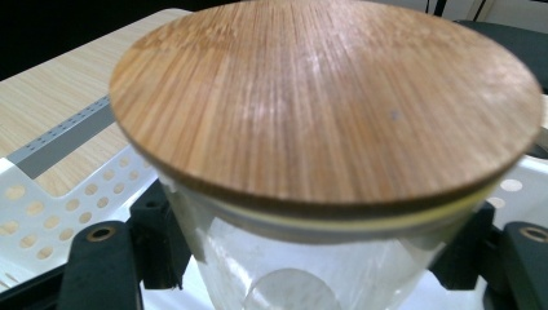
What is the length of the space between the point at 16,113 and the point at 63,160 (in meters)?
0.117

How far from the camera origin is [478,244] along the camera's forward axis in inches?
2.74

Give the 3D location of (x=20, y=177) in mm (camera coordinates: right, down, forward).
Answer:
(-137, 12, 151)

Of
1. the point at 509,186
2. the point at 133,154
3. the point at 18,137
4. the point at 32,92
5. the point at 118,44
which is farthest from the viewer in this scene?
the point at 118,44

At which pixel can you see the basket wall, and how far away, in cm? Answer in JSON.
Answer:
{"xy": [58, 207], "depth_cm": 17.2}

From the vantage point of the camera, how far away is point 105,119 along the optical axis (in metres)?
0.182

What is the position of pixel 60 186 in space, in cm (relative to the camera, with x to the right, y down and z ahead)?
(-17.7, 2.7, 23.2)

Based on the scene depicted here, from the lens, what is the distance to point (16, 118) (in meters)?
0.297

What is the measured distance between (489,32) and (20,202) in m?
1.121

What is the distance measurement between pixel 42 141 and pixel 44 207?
0.130 ft

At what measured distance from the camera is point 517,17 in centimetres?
107.0

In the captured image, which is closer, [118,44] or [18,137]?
[18,137]

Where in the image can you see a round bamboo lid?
(323,102)

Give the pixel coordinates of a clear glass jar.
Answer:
(304, 277)

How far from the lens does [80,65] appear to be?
37.0 centimetres

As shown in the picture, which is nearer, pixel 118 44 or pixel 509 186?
pixel 509 186

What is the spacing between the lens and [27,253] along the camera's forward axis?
0.164 m

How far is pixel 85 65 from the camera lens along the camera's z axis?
0.370 meters

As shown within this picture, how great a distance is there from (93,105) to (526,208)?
0.844 ft

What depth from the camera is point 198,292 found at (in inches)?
6.66
